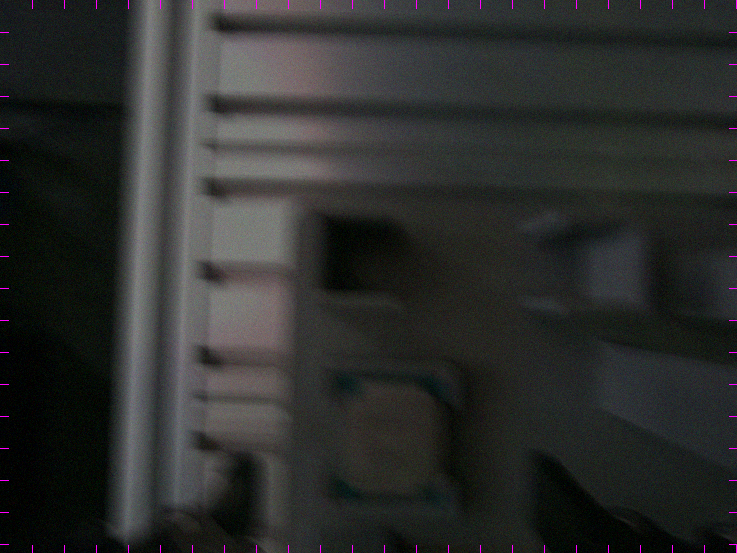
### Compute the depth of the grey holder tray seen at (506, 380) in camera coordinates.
Approximately 20.7 centimetres

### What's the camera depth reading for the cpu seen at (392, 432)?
Approximately 19.1 centimetres

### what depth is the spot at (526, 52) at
Approximately 21.8 centimetres

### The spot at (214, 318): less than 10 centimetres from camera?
No

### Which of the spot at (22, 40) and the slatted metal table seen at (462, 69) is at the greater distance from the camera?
The spot at (22, 40)

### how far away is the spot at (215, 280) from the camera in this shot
Approximately 22.0 centimetres

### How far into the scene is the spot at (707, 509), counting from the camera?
Approximately 20.5 centimetres

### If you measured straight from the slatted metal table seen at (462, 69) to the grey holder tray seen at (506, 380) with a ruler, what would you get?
Approximately 14.8 centimetres

